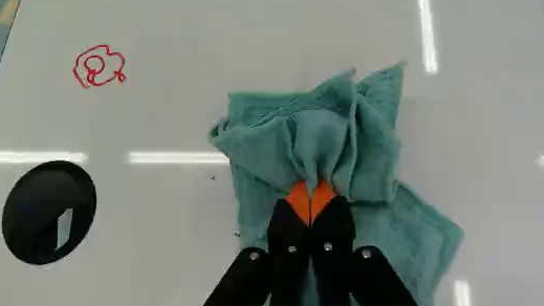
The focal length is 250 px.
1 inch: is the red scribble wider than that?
yes

